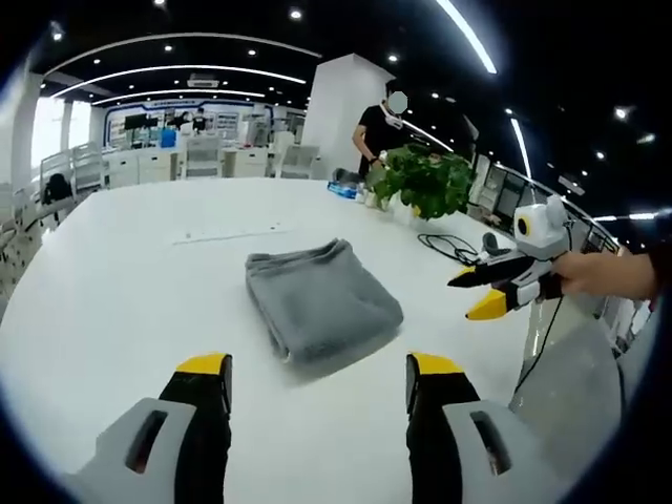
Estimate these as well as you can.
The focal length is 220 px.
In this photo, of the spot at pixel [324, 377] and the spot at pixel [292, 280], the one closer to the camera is the spot at pixel [324, 377].
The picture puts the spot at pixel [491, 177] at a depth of 505.2 centimeters.
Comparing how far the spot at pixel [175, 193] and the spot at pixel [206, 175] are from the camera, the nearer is the spot at pixel [175, 193].
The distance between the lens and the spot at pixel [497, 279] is 24.7 centimeters.
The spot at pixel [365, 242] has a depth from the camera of 57.5 centimeters.
